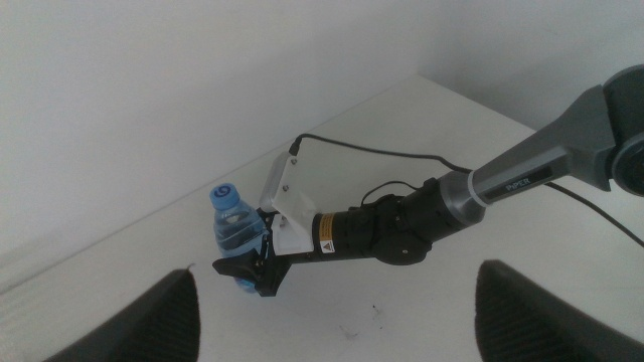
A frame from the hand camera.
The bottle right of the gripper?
No
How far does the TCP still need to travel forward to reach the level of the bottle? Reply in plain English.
Approx. 36.5 cm.
